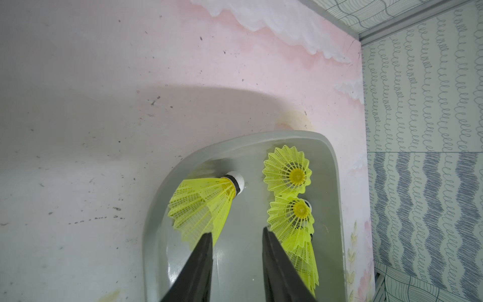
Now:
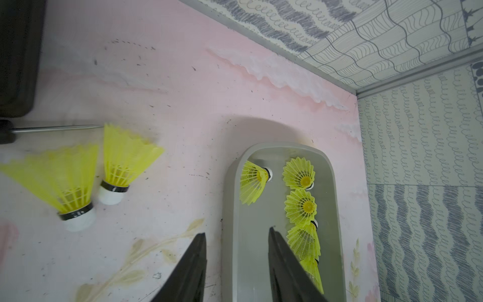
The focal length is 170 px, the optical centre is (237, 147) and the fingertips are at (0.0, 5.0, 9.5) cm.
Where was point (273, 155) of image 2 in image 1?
[246, 149]
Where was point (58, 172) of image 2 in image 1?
out of view
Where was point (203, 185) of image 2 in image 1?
[111, 232]
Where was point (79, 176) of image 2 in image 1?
out of view
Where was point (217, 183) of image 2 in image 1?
[140, 221]
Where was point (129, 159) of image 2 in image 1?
out of view
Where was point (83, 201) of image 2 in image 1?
out of view
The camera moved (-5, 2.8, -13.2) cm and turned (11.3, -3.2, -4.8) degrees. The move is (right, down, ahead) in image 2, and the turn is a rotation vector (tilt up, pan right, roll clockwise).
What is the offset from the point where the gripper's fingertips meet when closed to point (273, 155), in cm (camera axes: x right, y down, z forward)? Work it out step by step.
Match in image 1: (246, 149)
Lens distortion: small
Without the rotation = (246, 149) rotated by (-11.3, 3.2, 4.8) degrees = (254, 184)
Disparity in y = 184 - 155 = 29 px
Pixels from centre = 184 - 147 = 37 px
Depth = (focal length * move down - pixels from centre * move ahead) / disparity = (170 * 2.8 - 37 * (-13.2)) / 29 = (476 - (-488.4)) / 29 = 964.4 / 29 = 33.3 cm
Right of the camera = (x - centre x) * depth / focal length = (273 - 237) * 33.3 / 170 = 7.1 cm
Down from the camera = (y - centre y) * depth / focal length = (155 - 147) * 33.3 / 170 = 1.6 cm
Offset = (right, down, depth) - fingertips = (7.1, 1.6, 33.3) - (0.0, 5.0, 9.5) = (7.1, -3.4, 23.8) cm
Would closing now pinch that exact spot? no
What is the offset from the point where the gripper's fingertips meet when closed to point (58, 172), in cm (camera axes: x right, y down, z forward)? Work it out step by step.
Match in image 1: out of view, so can't triangulate
Depth ~ 14.6 cm
Right of the camera = (x - centre x) * depth / focal length = (58 - 237) * 14.6 / 170 = -15.4 cm
Down from the camera = (y - centre y) * depth / focal length = (172 - 147) * 14.6 / 170 = 2.1 cm
Offset = (right, down, depth) - fingertips = (-15.4, 2.1, 14.6) - (0.0, 5.0, 9.5) = (-15.4, -2.9, 5.1) cm
Would closing now pinch that exact spot? no
